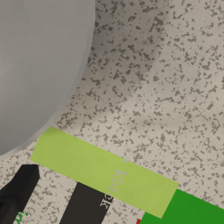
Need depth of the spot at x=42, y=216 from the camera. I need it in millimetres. Its depth is about 214 mm.
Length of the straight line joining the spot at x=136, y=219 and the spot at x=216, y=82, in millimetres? About 125 mm, straight-line.
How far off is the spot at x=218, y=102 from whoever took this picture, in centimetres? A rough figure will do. Close to 19 cm.
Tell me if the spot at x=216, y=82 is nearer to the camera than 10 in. yep
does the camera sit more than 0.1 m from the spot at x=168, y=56 yep
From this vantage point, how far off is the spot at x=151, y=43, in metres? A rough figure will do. The depth is 0.19 m.
